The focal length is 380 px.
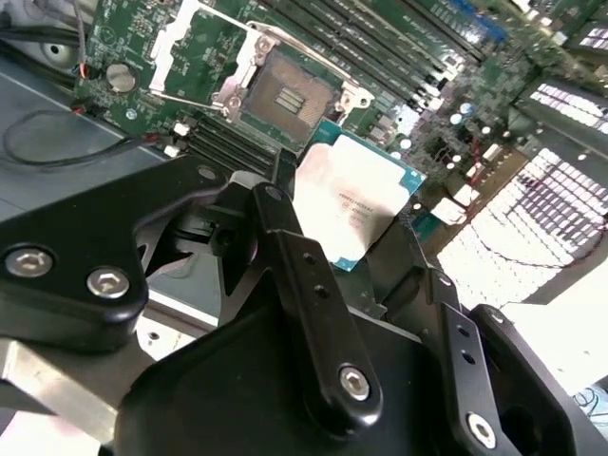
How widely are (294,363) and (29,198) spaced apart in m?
0.193

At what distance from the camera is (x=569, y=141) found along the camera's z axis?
24.0 cm

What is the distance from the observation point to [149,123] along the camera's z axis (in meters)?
0.293

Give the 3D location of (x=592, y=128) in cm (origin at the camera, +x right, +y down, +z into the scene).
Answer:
(16.0, -5.4, 20.6)

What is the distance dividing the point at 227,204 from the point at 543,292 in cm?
18.3

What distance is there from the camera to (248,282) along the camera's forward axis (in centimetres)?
9.8

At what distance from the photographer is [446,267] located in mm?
292

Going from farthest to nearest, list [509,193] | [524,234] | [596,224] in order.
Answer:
[509,193] > [524,234] > [596,224]

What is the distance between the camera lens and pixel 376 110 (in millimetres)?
284

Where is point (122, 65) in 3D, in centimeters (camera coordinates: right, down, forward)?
(-13.0, -11.5, 26.7)

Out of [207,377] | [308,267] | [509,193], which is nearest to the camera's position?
[207,377]

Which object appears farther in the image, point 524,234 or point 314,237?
point 524,234

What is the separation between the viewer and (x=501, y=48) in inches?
10.26

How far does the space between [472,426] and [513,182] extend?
24.6cm

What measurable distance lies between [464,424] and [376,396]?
0.060 feet

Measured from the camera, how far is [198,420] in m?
0.054

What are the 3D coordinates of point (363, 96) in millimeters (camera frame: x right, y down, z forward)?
(45, -96, 278)

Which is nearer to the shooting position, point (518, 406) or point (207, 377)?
point (207, 377)

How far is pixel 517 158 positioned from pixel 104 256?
29.0 centimetres

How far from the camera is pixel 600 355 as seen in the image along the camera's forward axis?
0.460 metres

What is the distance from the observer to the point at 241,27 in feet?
0.758

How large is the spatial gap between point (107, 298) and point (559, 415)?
0.098m

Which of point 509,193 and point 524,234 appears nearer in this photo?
point 524,234
